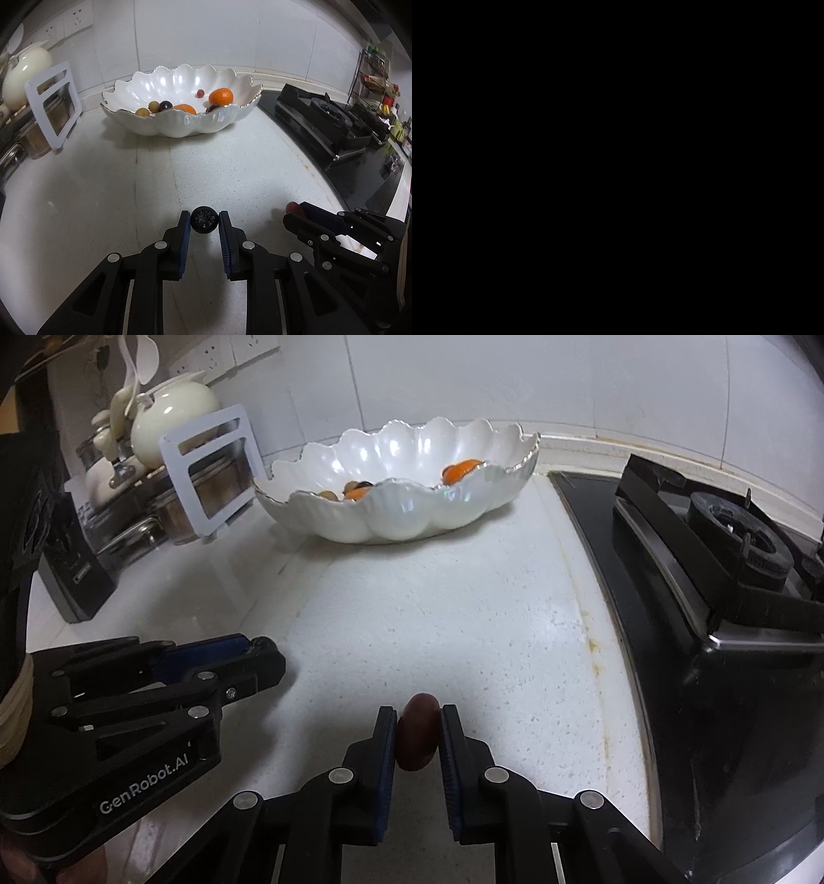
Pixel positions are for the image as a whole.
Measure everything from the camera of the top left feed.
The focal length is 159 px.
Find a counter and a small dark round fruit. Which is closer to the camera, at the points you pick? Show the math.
Counter: pixel (129, 193), depth ≈ 17.0 cm
Small dark round fruit: pixel (204, 223), depth ≈ 11.7 cm
Comparison: 11.7 < 17.0
Answer: small dark round fruit
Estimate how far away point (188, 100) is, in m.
0.313
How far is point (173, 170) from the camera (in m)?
0.195
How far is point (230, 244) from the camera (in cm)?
8.1
